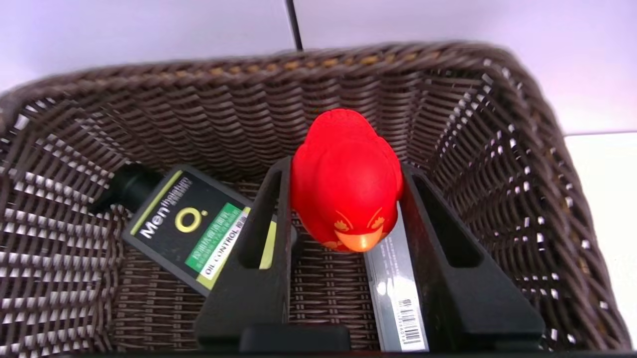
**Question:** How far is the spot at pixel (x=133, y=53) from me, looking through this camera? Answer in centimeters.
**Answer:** It's about 17.3 cm away.

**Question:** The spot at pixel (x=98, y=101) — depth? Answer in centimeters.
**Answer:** It's roughly 18.8 cm from the lens.

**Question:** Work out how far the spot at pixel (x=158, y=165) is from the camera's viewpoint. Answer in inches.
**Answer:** Maybe 9.4 in.

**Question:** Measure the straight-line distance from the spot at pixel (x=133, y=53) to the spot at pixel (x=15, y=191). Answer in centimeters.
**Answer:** About 10.5 cm.

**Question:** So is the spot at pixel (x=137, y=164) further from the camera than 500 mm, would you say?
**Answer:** No

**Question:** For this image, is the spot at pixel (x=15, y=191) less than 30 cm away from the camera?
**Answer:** Yes

